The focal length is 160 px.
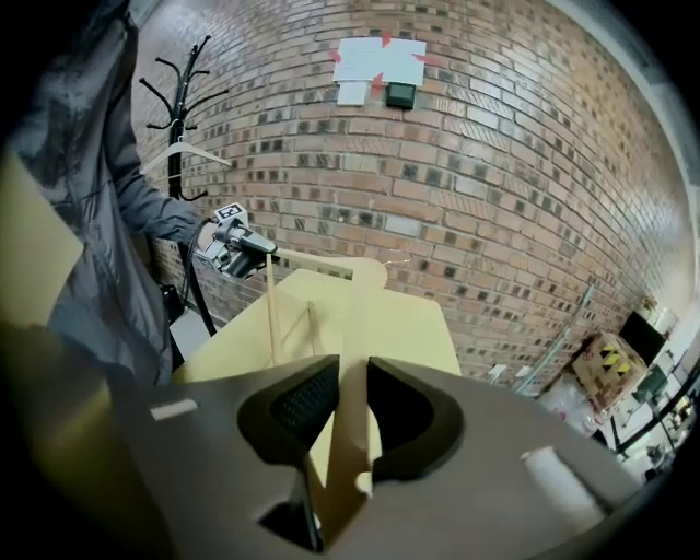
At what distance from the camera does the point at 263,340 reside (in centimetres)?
35.5

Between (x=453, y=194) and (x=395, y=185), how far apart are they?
0.19 m

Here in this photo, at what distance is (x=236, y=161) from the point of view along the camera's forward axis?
1.830 feet

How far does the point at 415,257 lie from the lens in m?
0.58

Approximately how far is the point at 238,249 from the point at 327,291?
12.87 inches

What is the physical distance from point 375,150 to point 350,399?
608 mm

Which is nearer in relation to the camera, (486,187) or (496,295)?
(486,187)

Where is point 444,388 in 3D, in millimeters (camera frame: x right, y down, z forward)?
(40, 50, 59)

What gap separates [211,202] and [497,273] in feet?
4.47

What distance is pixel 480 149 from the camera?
369mm

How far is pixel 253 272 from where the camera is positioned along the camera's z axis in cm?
34.8

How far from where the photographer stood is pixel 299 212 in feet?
1.99

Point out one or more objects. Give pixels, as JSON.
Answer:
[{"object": "black coat rack", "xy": [187, 77]}, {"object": "white hanger", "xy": [185, 153]}]

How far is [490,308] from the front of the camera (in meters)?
0.58

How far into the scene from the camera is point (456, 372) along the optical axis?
0.34 meters

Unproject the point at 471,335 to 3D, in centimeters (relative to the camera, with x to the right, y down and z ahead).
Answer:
(54.6, 27.7, 65.1)

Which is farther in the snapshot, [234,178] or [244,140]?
[234,178]

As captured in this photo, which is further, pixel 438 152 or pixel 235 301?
pixel 235 301
